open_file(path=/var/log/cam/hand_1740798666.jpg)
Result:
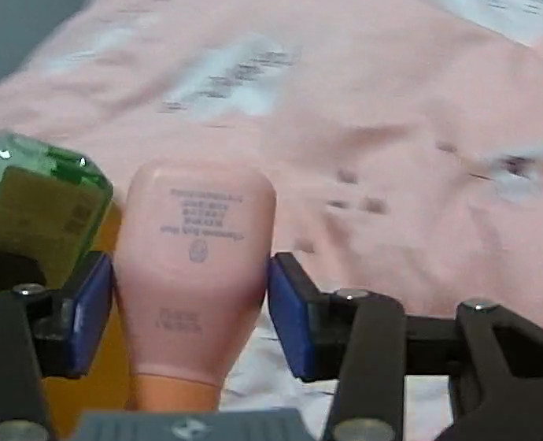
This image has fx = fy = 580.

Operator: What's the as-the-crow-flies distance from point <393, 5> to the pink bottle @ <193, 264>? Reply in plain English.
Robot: distance from point <393, 5> to the pink bottle @ <193, 264> is roughly 0.513 m
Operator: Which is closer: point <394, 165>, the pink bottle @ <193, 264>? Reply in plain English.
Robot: Point <394, 165> and the pink bottle @ <193, 264> differ in depth, and the closer of them is the pink bottle @ <193, 264>.
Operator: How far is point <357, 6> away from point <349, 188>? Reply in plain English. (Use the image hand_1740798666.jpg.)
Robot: Point <357, 6> and point <349, 188> sit about 0.242 m from each other.
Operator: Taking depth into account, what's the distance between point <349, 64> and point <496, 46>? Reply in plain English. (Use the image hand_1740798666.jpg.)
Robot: In the real scene, point <349, 64> and point <496, 46> are separated by 0.149 m, point to point.
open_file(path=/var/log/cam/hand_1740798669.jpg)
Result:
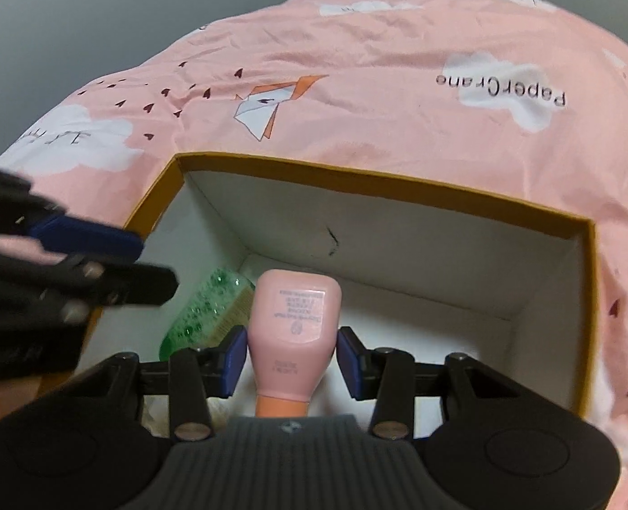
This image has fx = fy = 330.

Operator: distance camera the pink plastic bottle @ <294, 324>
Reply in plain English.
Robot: The distance from the camera to the pink plastic bottle @ <294, 324> is 0.137 m.
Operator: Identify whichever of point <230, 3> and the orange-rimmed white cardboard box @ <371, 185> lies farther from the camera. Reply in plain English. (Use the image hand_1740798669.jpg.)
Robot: Looking at point <230, 3> and the orange-rimmed white cardboard box @ <371, 185>, the one further back is point <230, 3>.
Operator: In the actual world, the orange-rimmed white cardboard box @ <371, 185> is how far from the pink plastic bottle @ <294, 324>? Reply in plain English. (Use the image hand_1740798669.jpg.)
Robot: The distance from the orange-rimmed white cardboard box @ <371, 185> to the pink plastic bottle @ <294, 324> is 0.067 m.
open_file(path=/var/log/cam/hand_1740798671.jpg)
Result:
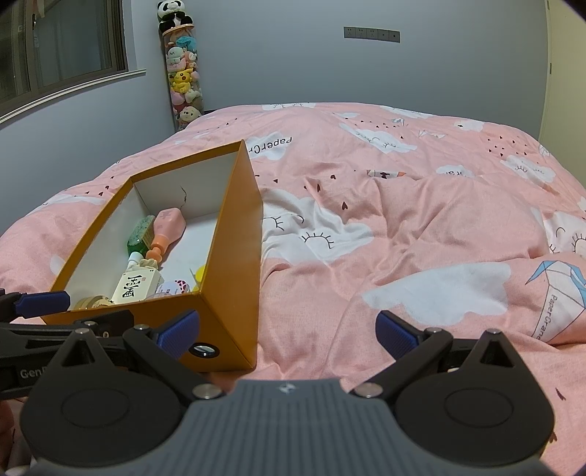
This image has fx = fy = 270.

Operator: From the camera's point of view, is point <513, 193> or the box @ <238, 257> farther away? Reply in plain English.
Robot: Comparing point <513, 193> and the box @ <238, 257>, the more distant object is point <513, 193>.
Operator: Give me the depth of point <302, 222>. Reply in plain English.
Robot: Point <302, 222> lies at roughly 0.438 m from the camera.
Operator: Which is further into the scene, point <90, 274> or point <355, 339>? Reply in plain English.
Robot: Of point <90, 274> and point <355, 339>, the more distant from the viewpoint is point <90, 274>.
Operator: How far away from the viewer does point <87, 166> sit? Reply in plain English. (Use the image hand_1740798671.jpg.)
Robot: Point <87, 166> has a depth from the camera of 1.184 m.
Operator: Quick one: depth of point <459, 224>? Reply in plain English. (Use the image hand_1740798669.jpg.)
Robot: Point <459, 224> is at a depth of 0.137 m.
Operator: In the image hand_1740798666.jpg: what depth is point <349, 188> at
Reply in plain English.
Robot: The range from the camera to point <349, 188> is 0.448 m.
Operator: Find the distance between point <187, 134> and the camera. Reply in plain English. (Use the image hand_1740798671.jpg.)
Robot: Point <187, 134> is at a depth of 0.928 m.
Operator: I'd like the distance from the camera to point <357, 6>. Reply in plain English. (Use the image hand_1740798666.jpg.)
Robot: The z-distance from the camera to point <357, 6> is 0.586 m.
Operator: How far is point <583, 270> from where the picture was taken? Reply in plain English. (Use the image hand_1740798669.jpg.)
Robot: From the lens, point <583, 270> is about 0.098 m away.
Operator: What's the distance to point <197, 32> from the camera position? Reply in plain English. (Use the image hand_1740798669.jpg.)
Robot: From where the picture was taken, point <197, 32> is about 0.465 m away.
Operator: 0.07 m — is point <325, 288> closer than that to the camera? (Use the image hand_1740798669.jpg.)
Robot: no
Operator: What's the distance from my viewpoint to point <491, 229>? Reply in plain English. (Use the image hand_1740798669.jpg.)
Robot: The z-distance from the camera to point <491, 229> is 0.131 m.
